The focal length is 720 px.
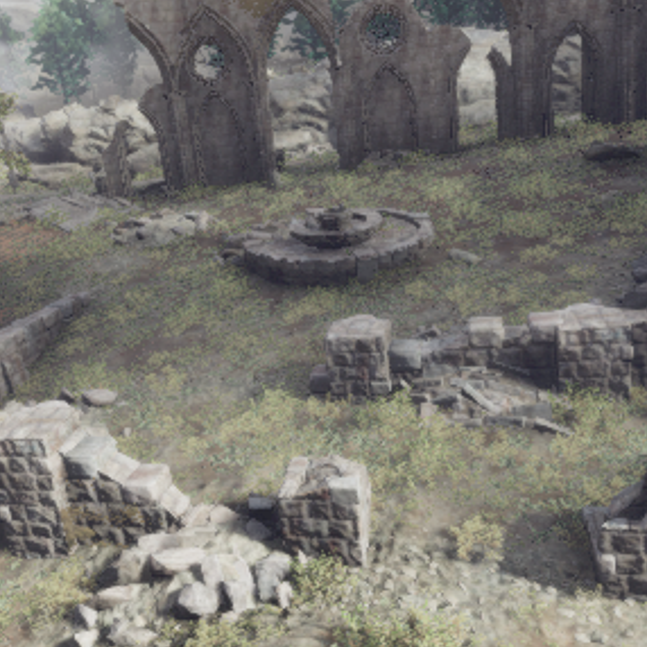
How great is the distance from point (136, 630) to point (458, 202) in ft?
64.2

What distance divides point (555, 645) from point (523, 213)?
1736 centimetres

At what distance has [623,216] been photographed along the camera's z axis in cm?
2383

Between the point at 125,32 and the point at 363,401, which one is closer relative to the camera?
the point at 363,401

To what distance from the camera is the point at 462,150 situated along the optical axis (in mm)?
35281

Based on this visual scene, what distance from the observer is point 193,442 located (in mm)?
15549

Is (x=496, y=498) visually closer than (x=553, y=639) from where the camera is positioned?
No

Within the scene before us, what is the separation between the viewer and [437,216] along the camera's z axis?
26552 millimetres

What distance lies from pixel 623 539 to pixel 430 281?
11.4 metres

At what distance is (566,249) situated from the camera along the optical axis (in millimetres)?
22353

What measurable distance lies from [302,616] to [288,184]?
82.2 feet

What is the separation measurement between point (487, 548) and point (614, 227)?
13811 millimetres

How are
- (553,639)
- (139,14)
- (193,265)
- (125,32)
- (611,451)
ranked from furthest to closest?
(125,32) > (139,14) > (193,265) > (611,451) > (553,639)

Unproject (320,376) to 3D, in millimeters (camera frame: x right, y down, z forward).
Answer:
(-175, 1209, 16703)

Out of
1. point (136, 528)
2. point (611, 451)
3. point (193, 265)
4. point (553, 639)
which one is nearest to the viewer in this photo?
point (553, 639)

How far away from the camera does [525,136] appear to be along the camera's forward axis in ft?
112

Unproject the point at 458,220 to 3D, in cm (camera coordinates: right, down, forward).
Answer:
(440, -353, 2584)

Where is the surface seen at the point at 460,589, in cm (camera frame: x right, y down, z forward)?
(197, 400, 1140)

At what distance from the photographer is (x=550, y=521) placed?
1270cm

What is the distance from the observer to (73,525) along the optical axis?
1291cm

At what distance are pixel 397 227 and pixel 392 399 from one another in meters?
10.3

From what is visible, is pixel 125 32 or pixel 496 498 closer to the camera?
pixel 496 498

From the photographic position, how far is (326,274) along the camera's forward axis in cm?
2216
